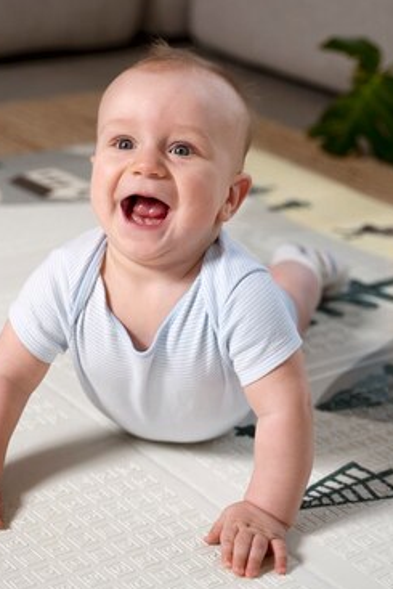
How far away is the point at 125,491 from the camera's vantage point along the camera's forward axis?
1082 millimetres

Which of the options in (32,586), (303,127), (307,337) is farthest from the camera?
(303,127)

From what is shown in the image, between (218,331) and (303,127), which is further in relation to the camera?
(303,127)

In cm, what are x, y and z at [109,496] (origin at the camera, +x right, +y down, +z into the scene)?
(-7, 17, 107)

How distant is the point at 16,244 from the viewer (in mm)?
1580

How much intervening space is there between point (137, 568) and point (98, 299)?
222 mm

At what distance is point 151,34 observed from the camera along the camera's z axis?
106 inches

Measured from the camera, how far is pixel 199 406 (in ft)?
3.59

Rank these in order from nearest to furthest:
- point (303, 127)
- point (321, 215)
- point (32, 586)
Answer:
point (32, 586), point (321, 215), point (303, 127)

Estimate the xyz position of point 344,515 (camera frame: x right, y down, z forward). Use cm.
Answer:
(12, 18, 107)

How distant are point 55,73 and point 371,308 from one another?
119 centimetres

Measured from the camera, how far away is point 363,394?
128cm

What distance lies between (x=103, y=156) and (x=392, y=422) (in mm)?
401

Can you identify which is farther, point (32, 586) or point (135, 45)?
point (135, 45)

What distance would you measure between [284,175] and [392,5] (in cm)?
46

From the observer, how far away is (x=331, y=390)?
128 centimetres

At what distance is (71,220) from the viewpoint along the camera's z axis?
1674mm

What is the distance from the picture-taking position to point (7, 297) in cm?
142

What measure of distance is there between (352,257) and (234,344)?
621 mm

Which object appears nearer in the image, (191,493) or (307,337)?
(191,493)

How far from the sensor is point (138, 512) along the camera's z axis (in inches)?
41.5

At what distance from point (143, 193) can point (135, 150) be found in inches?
1.5

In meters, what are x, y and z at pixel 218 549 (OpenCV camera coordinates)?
(0.02, 0.20, 1.01)
